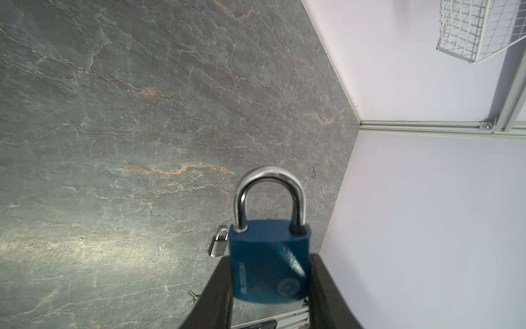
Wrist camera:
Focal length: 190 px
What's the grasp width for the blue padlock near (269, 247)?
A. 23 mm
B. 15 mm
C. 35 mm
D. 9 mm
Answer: C
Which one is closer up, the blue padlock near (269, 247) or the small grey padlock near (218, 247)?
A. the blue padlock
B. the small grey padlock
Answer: A
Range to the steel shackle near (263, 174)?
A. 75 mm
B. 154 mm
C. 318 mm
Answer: A
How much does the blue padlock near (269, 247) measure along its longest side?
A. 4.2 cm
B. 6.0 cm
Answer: B
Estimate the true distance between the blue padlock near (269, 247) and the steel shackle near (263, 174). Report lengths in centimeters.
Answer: 2.9 cm
